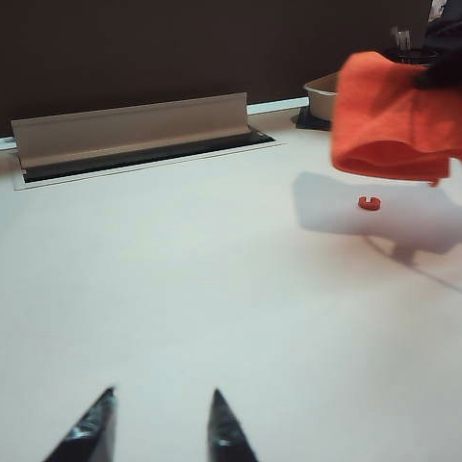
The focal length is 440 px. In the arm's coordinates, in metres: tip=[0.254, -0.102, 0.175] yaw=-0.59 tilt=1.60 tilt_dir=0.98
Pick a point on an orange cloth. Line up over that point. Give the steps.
Orange cloth: at (395, 130)
Where the gripper would land: below the picture
Gap right in the picture ≈ 0.169 m
Gap up in the picture ≈ 0.319 m
Picture right, in the arm's axes = (cos(yaw), sin(yaw)) = (cos(-0.59), sin(-0.59)) = (0.831, -0.556)
Picture up, in the arm's axes = (-sin(yaw), cos(yaw)) = (0.556, 0.831)
Move = gap right · picture right + gap up · picture up = 0.169 · (0.831, -0.556) + 0.319 · (0.556, 0.831) = (0.318, 0.171) m
New position = tip + move = (0.254, -0.102) + (0.318, 0.171) = (0.572, 0.069) m
Distance to move = √(0.318² + 0.171²) = 0.361 m
Lined up already (within 0.02 m)? 0.361 ≥ 0.02, so no
